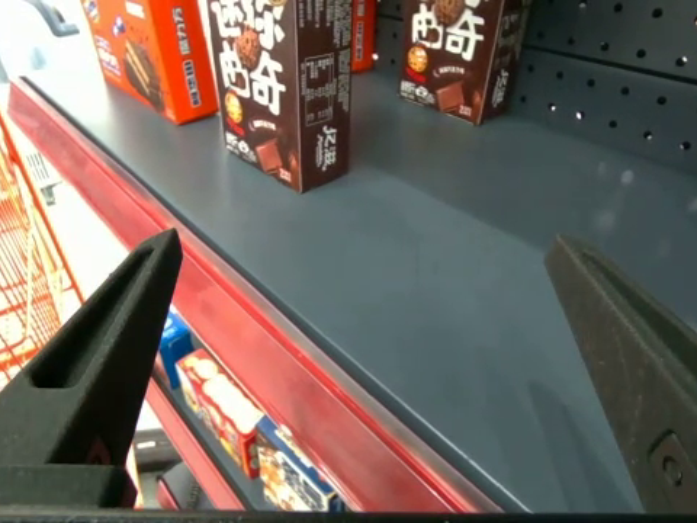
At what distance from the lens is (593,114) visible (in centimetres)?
37.4

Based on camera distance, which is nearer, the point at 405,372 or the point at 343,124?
the point at 405,372

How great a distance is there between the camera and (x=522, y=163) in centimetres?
35.6

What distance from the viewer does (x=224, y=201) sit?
311mm

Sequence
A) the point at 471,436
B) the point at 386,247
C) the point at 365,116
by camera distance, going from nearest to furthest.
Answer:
the point at 471,436 → the point at 386,247 → the point at 365,116

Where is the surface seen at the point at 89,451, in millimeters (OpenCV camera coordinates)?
(-41, 30, 72)

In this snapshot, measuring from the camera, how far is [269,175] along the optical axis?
33.7 cm

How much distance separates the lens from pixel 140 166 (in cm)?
34.2

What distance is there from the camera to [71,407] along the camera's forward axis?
0.070 m

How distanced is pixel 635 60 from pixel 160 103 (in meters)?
0.374

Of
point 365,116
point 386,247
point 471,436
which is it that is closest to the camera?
point 471,436

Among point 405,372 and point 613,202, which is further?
point 613,202

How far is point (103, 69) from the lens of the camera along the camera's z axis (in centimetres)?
46.7

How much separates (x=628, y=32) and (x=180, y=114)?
1.139 feet

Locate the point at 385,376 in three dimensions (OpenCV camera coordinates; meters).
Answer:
(0.017, 0.052, 0.212)

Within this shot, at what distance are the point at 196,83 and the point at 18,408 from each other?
1.228 feet

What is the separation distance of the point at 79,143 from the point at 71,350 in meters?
0.359

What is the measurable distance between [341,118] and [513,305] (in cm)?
16.4

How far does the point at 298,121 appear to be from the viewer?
0.948ft

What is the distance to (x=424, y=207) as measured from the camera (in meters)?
0.312

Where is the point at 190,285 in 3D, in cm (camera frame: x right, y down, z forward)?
(-9.7, 1.5, 28.7)

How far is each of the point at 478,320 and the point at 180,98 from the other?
0.303 meters

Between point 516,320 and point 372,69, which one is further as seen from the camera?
point 372,69
